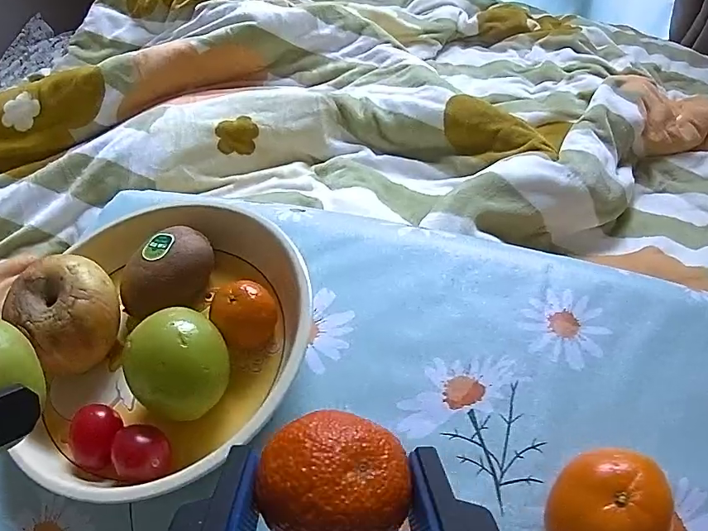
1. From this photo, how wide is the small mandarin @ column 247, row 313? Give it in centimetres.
3.6 cm.
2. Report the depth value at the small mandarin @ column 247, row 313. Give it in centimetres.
26.0 cm.
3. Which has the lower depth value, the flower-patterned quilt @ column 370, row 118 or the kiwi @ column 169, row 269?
The kiwi.
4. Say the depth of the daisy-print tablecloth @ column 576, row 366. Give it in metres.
0.254 m.
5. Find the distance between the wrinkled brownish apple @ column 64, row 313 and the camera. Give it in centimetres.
24.4 cm.
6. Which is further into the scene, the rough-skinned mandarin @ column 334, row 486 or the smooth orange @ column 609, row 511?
The smooth orange.
